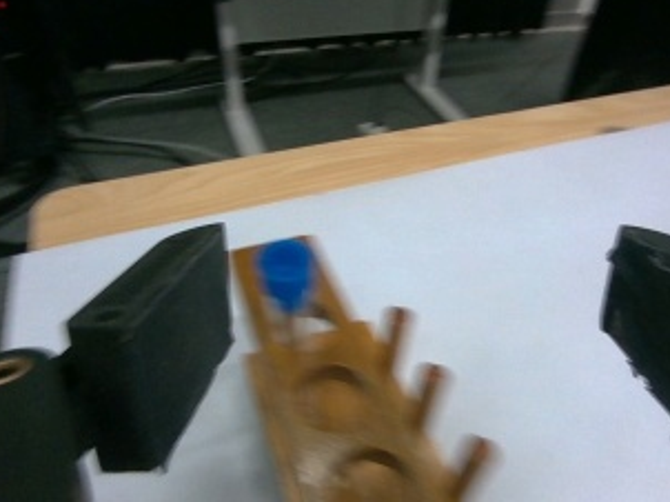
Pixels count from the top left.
**Question:** What's the minimum gripper opening that fits around the glossy blue cap near (287, 272)?
A. 16 mm
B. 32 mm
**Answer:** A

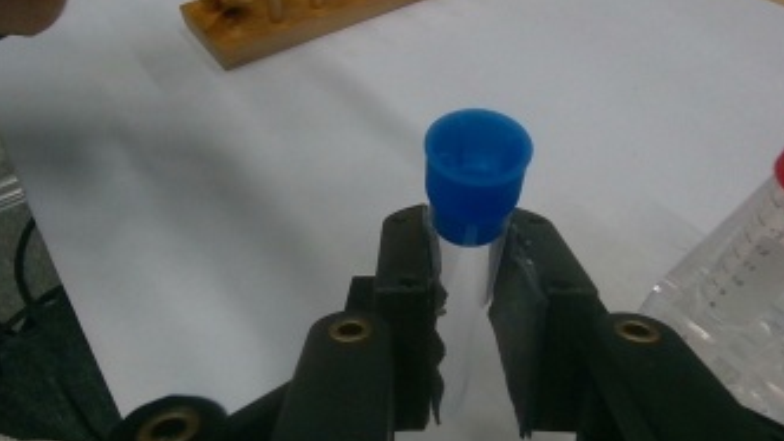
**Question:** What's the minimum gripper opening that fits around the blue cap near (475, 170)?
**Answer:** 13 mm

